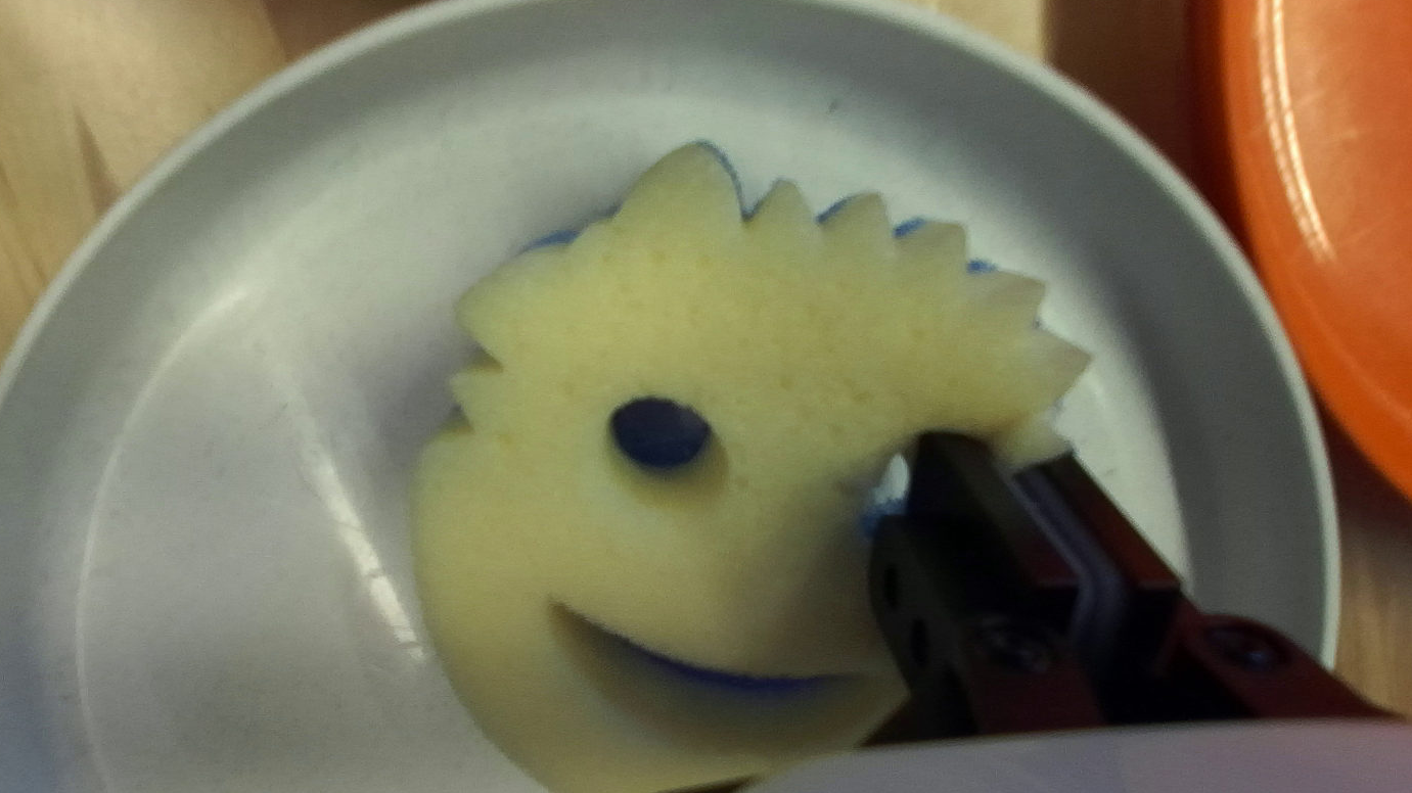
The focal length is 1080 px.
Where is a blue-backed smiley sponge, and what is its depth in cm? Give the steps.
Location: (729, 347)
Opposite edges: (513, 759), (876, 196)
Apparent size = sqrt((876 - 513)^2 + (759 - 196)^2) = 670 px
Actual size ≈ 9.9 cm
Depth = focal length * actual size / apparent size = 1080 * 9.9 / 670 = 16.0 cm
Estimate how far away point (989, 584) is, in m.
0.13
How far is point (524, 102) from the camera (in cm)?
17.9
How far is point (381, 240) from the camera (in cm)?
18.9
